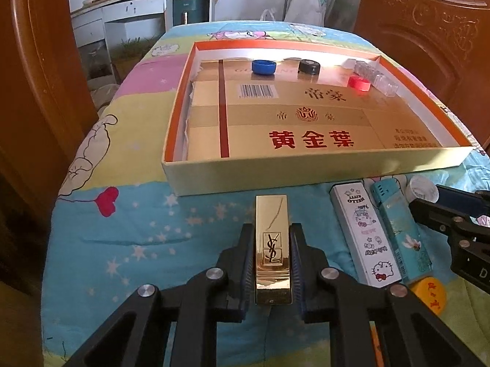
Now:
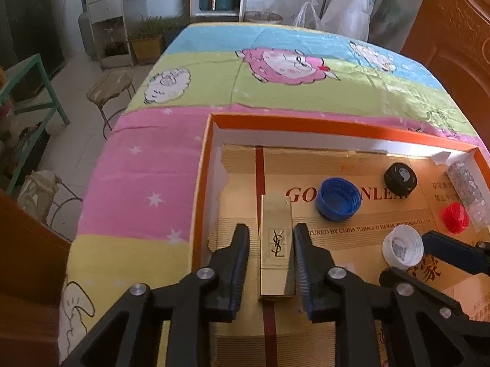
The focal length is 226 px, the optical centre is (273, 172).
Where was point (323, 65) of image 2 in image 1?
[265, 34]
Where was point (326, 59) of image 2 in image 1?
[268, 32]
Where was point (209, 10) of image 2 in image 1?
hidden
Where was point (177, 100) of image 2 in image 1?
[173, 53]
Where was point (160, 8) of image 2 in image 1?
[138, 30]
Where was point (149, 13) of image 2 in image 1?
[128, 36]
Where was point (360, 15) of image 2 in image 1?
[315, 15]
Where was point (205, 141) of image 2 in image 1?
[191, 48]
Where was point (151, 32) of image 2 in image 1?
[132, 52]
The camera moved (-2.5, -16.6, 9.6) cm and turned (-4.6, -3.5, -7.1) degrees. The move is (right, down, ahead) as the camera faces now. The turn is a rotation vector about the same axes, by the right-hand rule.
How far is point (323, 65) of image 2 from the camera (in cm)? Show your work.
Same point in image 1: (265, 34)
Lens distortion: too large to triangulate
Depth by eye ~ 28.7 cm
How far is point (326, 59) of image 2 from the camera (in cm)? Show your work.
Same point in image 1: (268, 32)
Lens distortion: too large to triangulate
Depth by eye ~ 30.0 cm
